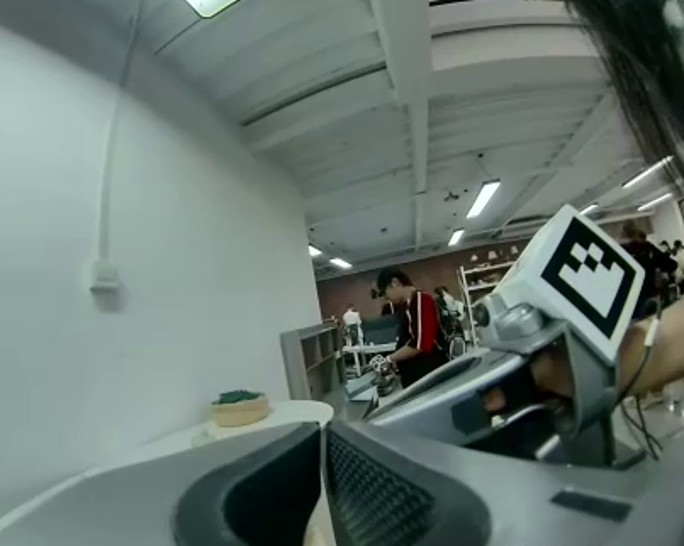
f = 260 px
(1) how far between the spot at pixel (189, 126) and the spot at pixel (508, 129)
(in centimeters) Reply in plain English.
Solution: From the spot at pixel (189, 126) to the spot at pixel (508, 129) it is 300.6 centimeters.
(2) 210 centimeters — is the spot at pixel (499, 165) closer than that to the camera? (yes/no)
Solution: no
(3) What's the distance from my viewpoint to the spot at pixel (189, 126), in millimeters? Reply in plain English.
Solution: The spot at pixel (189, 126) sits 1206 millimeters from the camera.
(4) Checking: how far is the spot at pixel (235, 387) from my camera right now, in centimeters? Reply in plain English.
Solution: In this image, the depth of the spot at pixel (235, 387) is roughly 114.4 centimeters.
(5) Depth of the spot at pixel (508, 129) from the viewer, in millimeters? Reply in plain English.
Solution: From where the picture was taken, the spot at pixel (508, 129) is about 2388 millimeters away.
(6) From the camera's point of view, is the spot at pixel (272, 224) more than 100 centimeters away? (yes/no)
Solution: yes
